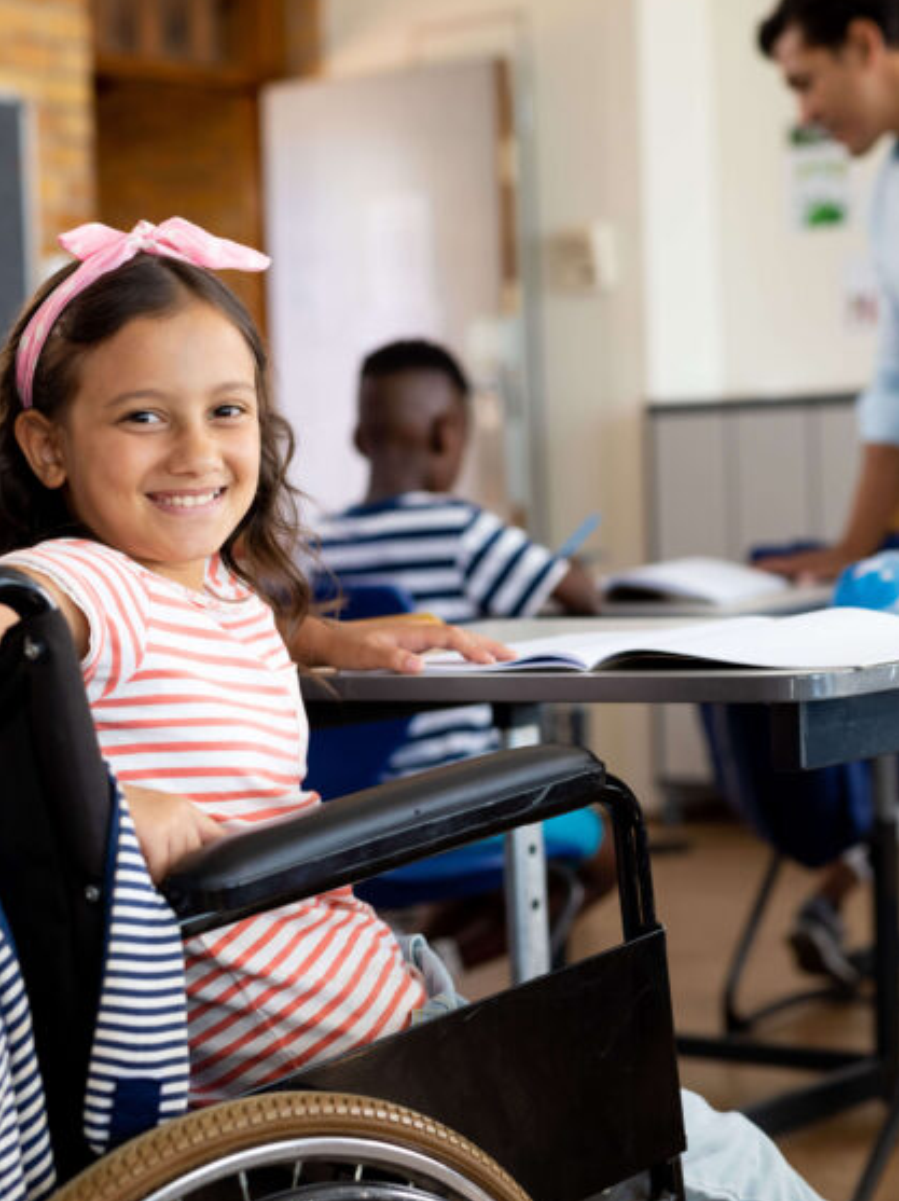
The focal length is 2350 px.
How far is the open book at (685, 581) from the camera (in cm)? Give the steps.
Endpoints: (607, 579), (788, 592)
Physical size ≈ 20.9 cm
Size in the image = √((788 - 607)² + (592 - 579)²) = 181 px
Distance = focal length · physical size / size in the image = 2350 · 20.9 / 181 = 271.4 cm
